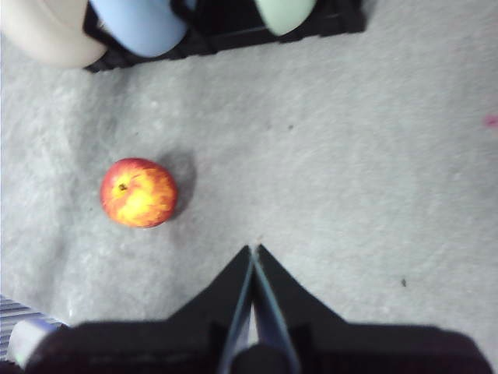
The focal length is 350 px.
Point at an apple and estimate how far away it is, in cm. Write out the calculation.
Location: (138, 192)
Edges: (100, 192), (177, 192)
Apparent size = 177 - 100 = 77 px
Actual size ~ 7.7 cm
Depth = focal length * actual size / apparent size = 350 * 7.7 / 77 = 35.0 cm
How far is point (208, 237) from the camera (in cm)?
36.5
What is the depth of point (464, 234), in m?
0.248
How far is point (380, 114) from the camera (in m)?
0.291
